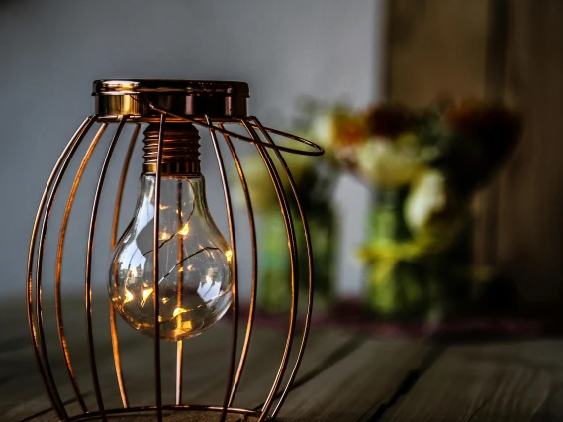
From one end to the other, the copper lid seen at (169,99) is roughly 7.5 cm.
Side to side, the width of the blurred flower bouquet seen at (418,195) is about 16.9 cm.
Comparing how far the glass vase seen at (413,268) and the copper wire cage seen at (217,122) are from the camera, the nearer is the copper wire cage.
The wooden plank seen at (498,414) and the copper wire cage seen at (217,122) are 23.4 cm apart.
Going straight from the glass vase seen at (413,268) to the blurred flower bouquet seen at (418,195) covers 6.4 cm.
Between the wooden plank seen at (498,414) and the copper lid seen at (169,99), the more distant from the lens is the wooden plank.
